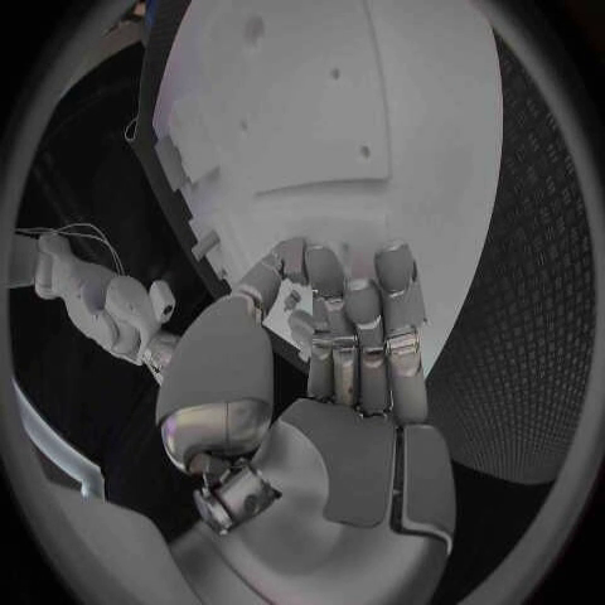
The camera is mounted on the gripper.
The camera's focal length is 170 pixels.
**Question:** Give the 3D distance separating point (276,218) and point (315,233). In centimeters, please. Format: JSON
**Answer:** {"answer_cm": 3.8}

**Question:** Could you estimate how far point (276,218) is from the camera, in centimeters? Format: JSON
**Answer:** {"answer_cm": 13.1}

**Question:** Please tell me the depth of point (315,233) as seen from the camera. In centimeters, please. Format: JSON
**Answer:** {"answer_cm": 11.4}

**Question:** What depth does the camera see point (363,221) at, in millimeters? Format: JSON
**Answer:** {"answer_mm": 88}

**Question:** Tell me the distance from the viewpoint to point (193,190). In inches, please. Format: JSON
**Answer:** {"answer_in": 8.1}

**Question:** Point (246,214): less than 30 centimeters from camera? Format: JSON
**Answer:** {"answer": true}

